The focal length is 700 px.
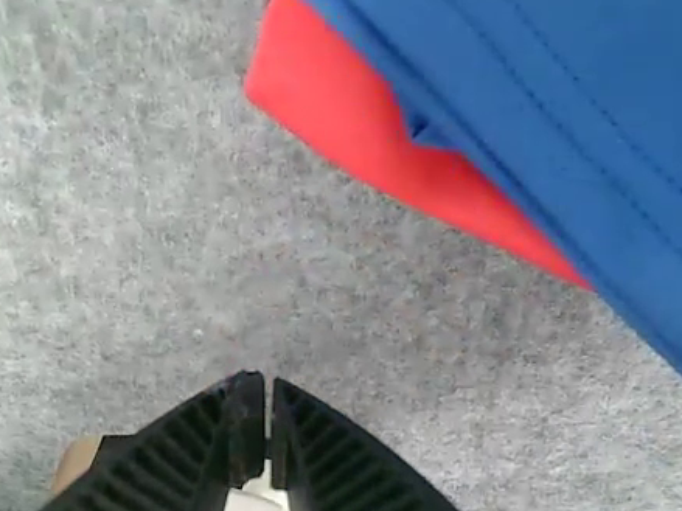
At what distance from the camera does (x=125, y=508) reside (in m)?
0.092

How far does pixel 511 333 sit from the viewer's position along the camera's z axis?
0.208 meters

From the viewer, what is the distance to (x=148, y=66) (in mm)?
169

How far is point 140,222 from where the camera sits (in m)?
0.193

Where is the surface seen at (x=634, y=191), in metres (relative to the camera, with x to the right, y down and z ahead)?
(0.049, -0.011, 0.121)

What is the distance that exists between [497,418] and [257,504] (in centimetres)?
8.3

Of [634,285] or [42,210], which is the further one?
[42,210]

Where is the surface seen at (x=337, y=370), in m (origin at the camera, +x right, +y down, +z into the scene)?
(-0.001, 0.036, 0.219)

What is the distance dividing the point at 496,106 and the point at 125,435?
0.586 feet

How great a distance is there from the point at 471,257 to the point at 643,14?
90 mm

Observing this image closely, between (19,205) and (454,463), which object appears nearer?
(19,205)

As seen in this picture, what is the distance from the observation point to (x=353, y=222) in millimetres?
190

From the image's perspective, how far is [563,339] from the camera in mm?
209

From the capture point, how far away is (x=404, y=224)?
19.0cm

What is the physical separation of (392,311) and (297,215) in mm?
42

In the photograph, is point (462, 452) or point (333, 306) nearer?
point (333, 306)

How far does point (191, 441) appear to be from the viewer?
110 mm

